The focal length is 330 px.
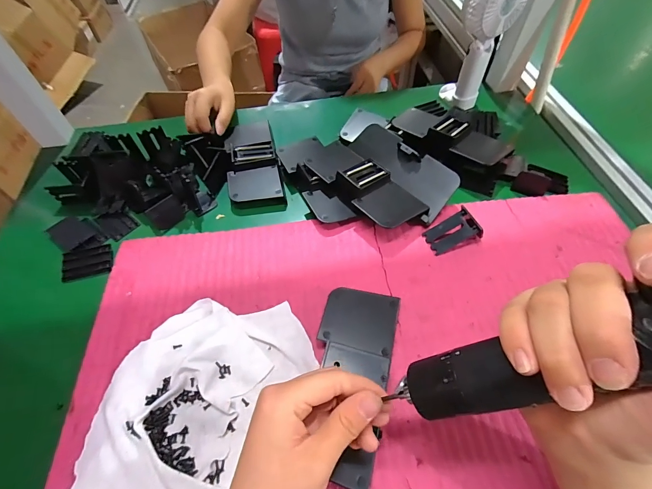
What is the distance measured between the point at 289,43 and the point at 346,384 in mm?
857

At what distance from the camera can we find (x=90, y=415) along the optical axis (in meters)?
0.30

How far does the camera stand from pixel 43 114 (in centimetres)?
46.3

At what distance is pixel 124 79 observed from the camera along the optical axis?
1.84 meters

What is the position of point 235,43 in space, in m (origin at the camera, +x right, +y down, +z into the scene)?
(-0.179, -0.396, 0.655)

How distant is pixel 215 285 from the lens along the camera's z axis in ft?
1.22

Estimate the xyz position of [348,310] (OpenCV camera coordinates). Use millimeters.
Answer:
(23, 66, 330)

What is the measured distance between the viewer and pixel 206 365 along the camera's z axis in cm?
30.8

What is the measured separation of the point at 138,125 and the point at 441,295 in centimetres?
53.5

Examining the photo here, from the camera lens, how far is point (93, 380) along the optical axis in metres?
0.31

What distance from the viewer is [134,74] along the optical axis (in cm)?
186.6

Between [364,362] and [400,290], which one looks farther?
[400,290]

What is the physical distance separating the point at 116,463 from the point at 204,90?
44.5cm

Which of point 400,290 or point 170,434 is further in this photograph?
point 400,290

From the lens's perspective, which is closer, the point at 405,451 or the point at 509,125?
the point at 405,451

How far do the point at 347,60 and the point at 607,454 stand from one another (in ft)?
2.80

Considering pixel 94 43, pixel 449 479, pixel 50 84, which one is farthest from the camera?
pixel 94 43

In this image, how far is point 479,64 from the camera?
49.4cm

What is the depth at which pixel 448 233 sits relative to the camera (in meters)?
0.39

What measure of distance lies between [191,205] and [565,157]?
0.55m

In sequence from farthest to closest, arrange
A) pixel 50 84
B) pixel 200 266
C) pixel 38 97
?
pixel 50 84
pixel 38 97
pixel 200 266

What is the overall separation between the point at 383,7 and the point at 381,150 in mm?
475

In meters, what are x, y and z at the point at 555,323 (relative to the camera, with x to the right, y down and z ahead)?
(0.099, 0.034, 0.143)
